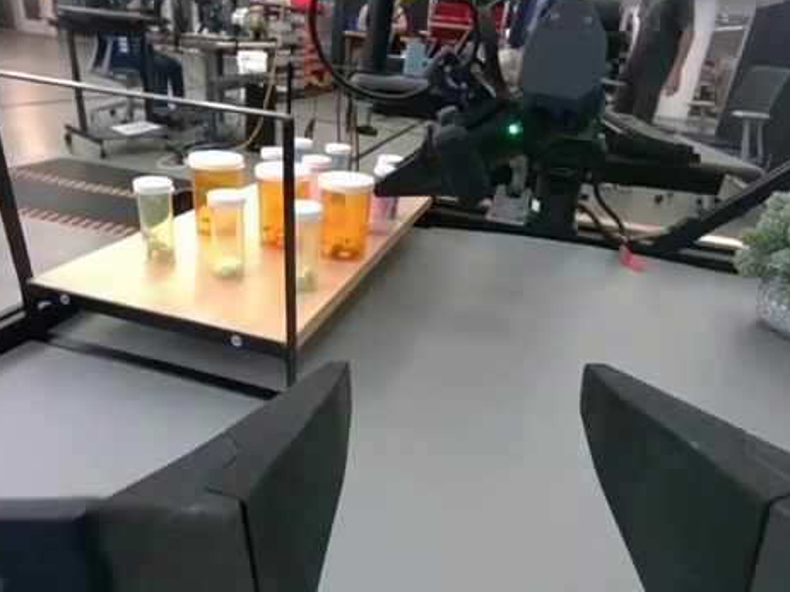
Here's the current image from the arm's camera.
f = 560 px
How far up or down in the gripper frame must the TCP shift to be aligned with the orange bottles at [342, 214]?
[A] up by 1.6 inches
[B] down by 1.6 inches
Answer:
B
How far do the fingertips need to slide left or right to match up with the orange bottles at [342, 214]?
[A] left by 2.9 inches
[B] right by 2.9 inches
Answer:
A
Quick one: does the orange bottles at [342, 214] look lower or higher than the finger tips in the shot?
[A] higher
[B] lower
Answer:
A
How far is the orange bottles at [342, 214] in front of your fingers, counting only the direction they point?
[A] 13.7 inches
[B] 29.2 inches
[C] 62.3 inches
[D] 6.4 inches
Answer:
A
